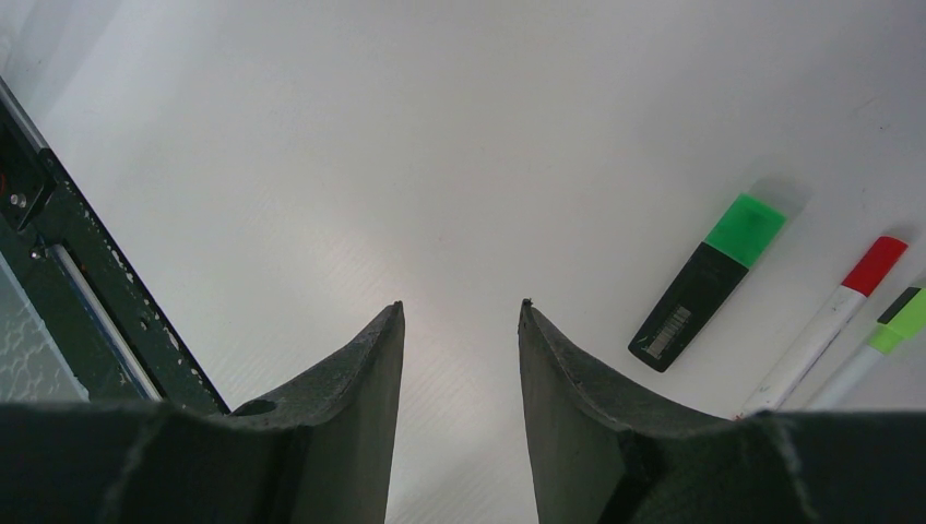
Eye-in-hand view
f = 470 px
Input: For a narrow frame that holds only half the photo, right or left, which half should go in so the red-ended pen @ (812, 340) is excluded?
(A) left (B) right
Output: A
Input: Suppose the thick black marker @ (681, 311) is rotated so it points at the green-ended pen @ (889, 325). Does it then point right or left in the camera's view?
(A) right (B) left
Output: A
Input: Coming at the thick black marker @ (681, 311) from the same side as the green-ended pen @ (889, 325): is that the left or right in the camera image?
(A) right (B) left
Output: A
